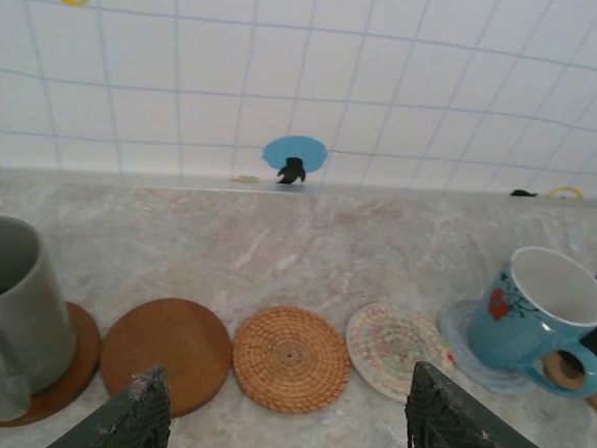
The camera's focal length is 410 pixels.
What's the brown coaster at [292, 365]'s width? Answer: 10.4 cm
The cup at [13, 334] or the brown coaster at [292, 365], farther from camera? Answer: The brown coaster
